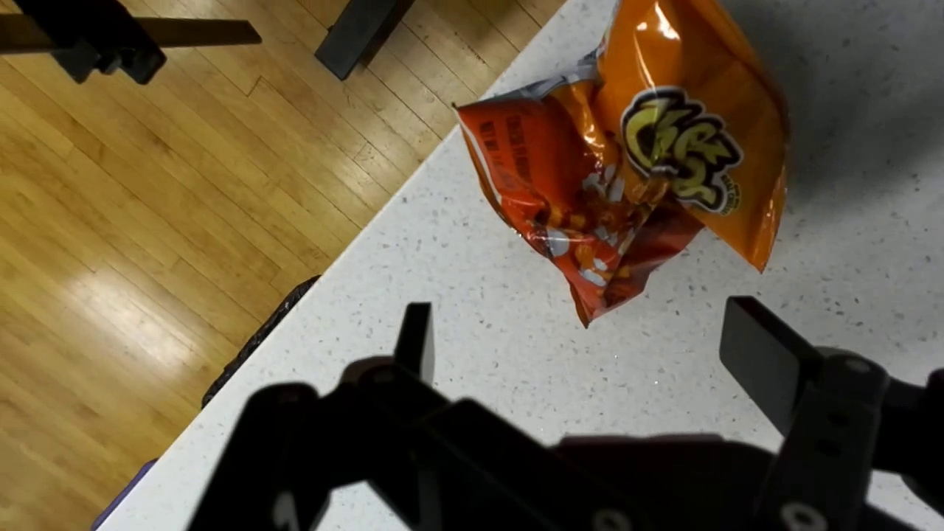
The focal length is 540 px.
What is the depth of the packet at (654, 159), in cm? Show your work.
Physical size ≈ 9.9 cm
Edges: (528, 242), (770, 84)
Apparent size = √((770 − 528)² + (242 − 84)²) = 289 px
Distance = focal length × physical size ÷ apparent size = 540 × 9.9 ÷ 289 = 18.5 cm
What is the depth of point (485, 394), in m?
0.291
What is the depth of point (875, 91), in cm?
20.2
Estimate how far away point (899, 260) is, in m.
0.224
